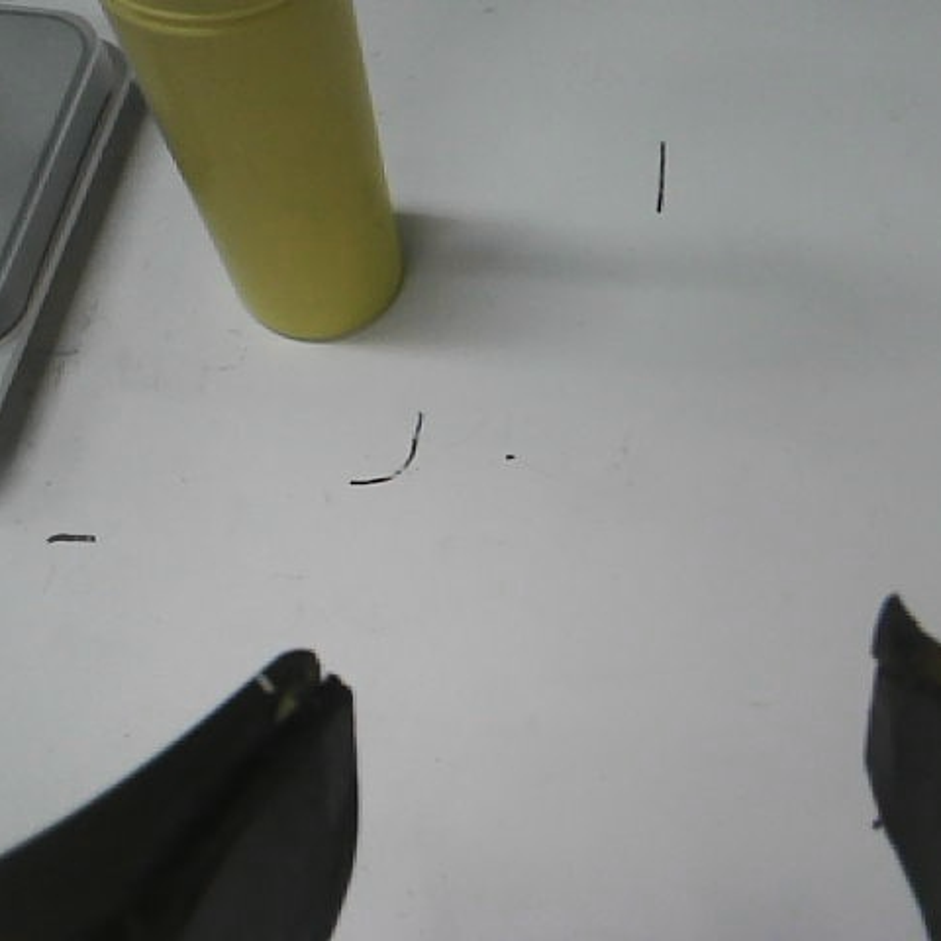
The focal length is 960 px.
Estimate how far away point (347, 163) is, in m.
0.30
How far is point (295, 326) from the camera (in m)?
0.35
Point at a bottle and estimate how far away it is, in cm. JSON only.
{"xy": [253, 87], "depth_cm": 25.4}
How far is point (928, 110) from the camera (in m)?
0.43
